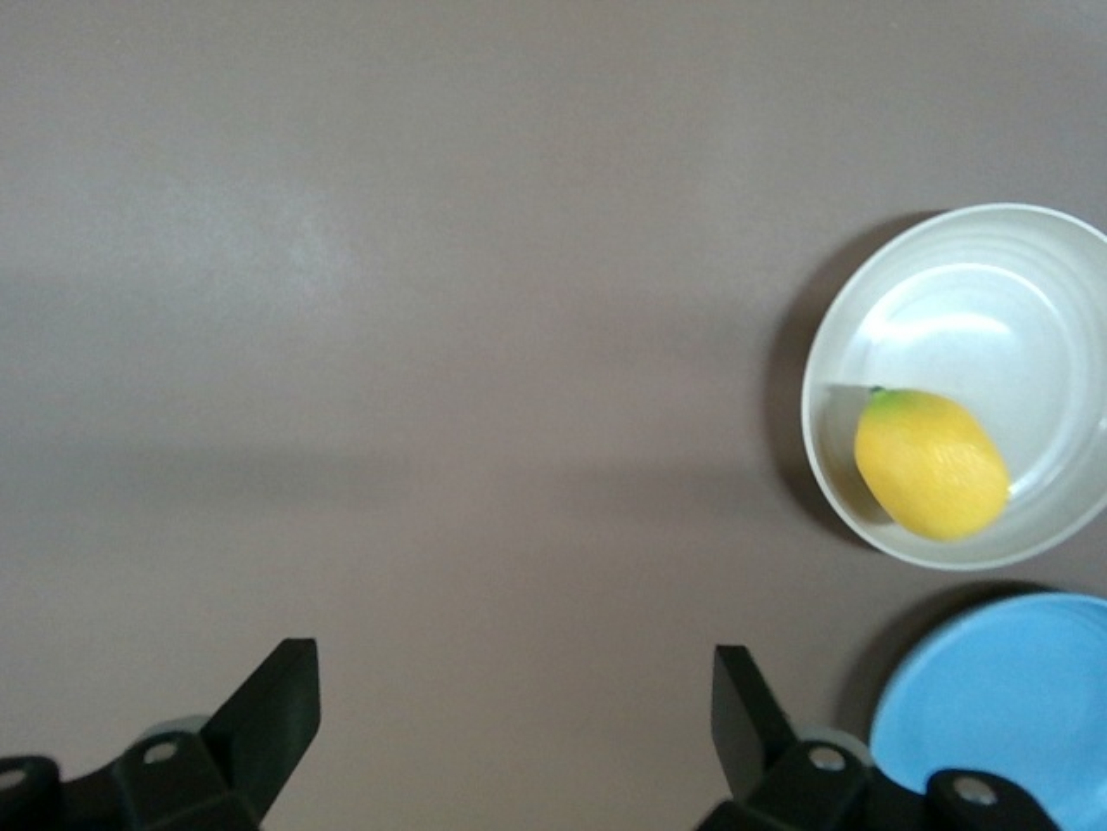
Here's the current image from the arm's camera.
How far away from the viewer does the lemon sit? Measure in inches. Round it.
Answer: About 13 in.
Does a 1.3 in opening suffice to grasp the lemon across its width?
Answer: Nope.
